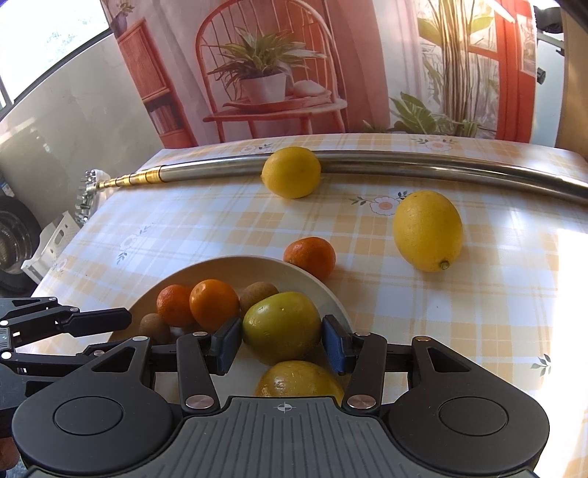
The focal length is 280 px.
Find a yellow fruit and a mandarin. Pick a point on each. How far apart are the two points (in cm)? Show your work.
Yellow fruit: pixel (427, 229), depth ≈ 16.6 cm
Mandarin: pixel (213, 299), depth ≈ 18.2 cm
Offset across the image ≈ 15.1 cm
Depth offset = 18.2 - 16.6 = 1.6 cm
Straight-line distance = sqrt(offset across the image^2 + depth offset^2) = sqrt(15.1^2 + 1.6^2) = 15.2 cm
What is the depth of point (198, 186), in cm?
38.3
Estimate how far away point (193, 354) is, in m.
0.082
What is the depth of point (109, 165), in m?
1.123
